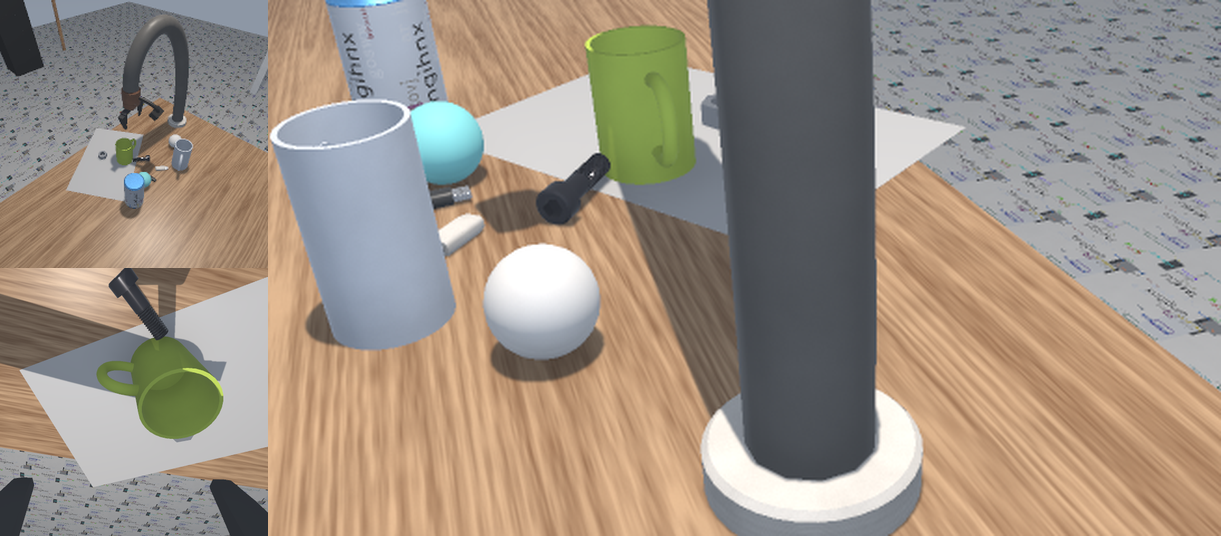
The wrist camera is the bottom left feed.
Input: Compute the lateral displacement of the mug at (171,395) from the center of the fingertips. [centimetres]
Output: 6.7 centimetres right or so.
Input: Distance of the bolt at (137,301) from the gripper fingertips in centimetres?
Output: 16.2 centimetres.
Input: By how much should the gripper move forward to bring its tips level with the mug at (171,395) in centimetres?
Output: Close to 14.4 centimetres.
